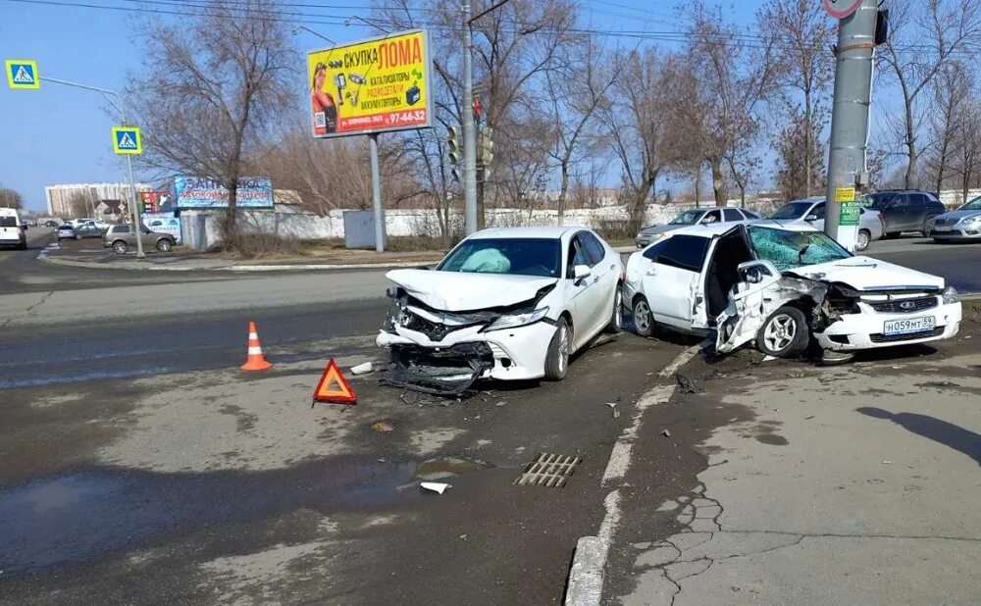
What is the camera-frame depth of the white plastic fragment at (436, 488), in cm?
471.9
